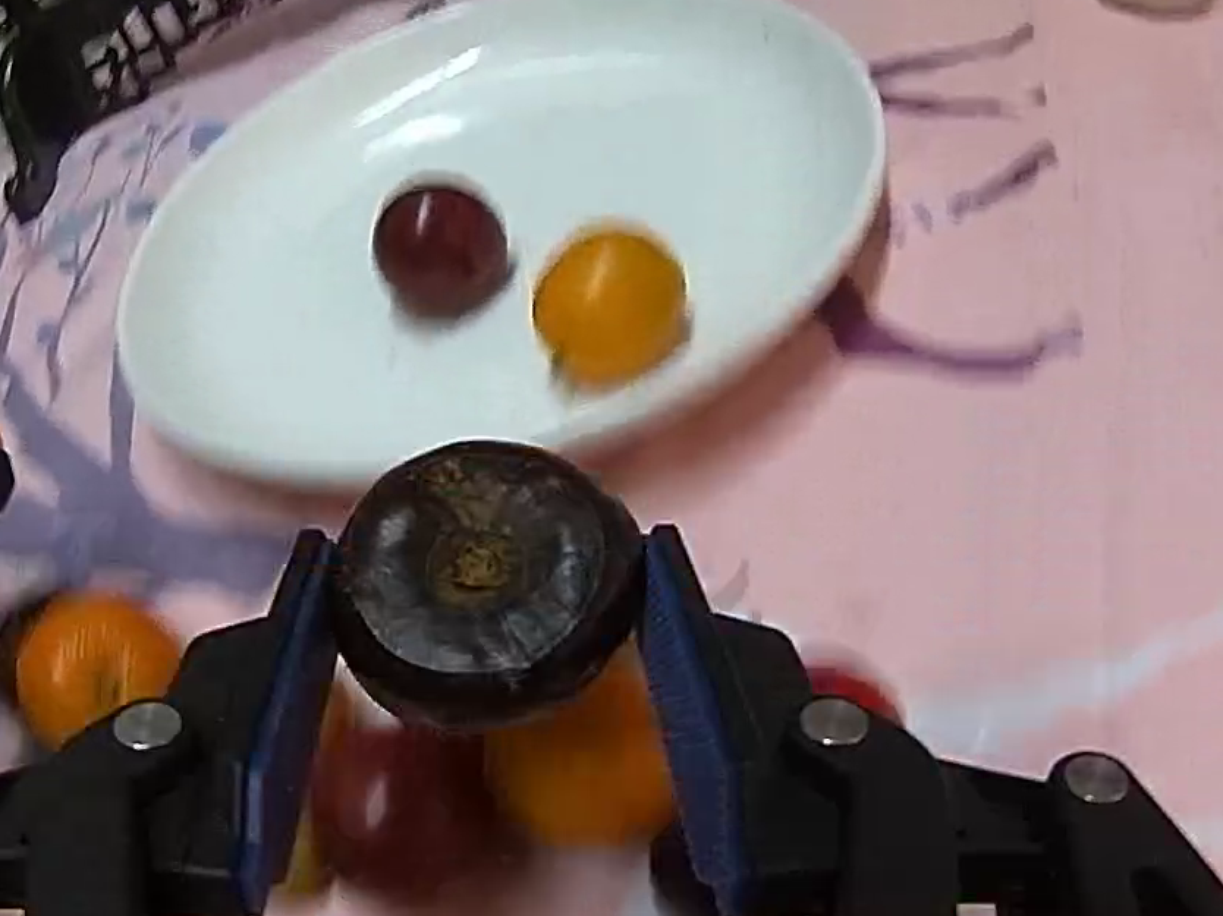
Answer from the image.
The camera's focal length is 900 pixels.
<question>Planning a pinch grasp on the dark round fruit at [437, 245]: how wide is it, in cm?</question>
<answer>3.7cm or so.</answer>
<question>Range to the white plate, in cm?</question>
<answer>The white plate sits about 30.7cm away.</answer>
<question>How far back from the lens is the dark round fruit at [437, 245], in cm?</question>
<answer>Close to 25.9cm.</answer>
